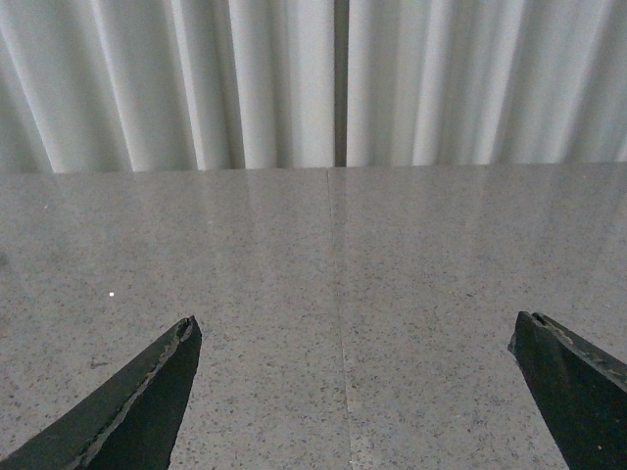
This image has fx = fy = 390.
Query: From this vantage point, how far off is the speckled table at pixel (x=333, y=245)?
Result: about 46.1 cm
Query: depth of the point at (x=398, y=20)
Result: about 59.7 cm
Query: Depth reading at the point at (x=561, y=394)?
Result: about 8.4 cm
